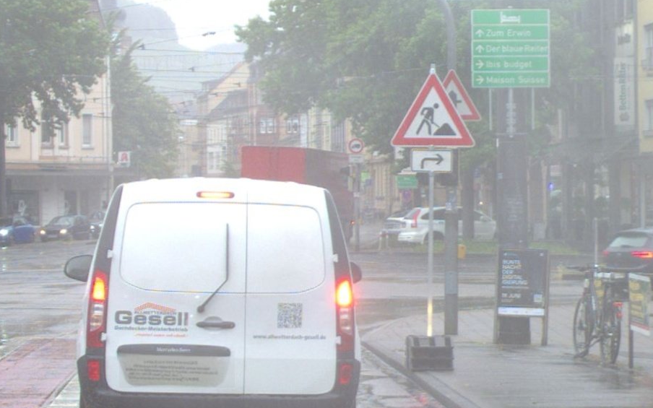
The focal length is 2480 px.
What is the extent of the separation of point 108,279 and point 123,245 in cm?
27

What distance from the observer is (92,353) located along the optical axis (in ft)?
48.9

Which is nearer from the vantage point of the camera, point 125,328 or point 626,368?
point 125,328

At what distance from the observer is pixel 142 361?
14.8m

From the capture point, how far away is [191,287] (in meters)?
14.8

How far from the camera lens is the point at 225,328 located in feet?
48.6

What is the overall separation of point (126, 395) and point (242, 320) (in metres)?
0.82

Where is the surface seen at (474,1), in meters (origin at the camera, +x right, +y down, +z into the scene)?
(1.94, -2.64, 32.40)

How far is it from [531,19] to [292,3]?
313 cm

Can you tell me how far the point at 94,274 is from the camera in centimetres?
1743

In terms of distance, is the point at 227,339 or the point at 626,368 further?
the point at 626,368

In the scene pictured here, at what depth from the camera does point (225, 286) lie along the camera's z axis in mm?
14831

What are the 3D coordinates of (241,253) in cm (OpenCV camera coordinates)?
(-51, 29, 1486)

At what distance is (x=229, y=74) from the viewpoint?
32473 mm

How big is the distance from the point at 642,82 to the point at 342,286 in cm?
1792

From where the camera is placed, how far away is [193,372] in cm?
1478

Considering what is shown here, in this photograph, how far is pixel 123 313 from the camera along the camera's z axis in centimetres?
1484

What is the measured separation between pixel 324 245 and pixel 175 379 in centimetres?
120

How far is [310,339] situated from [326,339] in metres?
0.10

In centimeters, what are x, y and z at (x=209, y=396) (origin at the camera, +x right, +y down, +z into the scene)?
(-70, 114, 1479)
